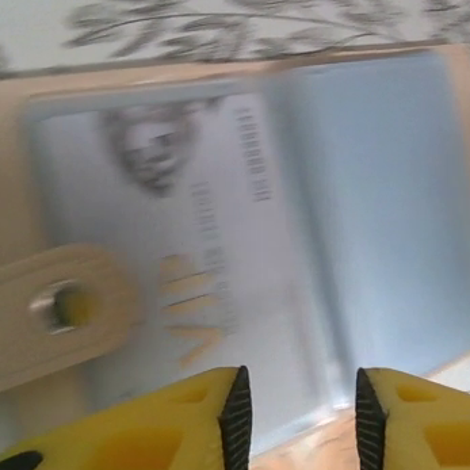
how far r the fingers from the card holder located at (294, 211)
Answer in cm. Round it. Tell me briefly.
Right now, the card holder located at (294, 211) is 6 cm from the gripper tips.
